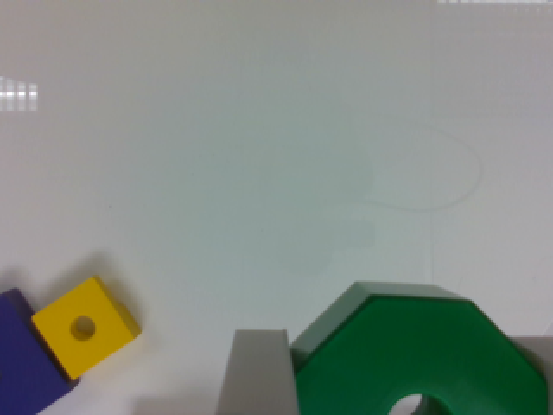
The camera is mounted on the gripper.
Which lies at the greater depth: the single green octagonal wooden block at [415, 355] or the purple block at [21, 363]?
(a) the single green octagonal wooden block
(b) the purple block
b
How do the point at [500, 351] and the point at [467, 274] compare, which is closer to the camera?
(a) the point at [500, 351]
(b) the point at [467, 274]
a
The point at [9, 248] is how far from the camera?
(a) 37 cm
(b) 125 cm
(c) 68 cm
a
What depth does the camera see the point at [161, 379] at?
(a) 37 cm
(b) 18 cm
a
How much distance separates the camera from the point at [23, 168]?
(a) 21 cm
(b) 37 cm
b
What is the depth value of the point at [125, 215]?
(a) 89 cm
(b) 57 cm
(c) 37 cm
c
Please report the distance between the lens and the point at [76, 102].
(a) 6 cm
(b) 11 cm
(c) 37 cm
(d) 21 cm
c
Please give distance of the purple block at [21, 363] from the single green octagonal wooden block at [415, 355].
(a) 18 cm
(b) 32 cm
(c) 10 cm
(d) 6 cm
b
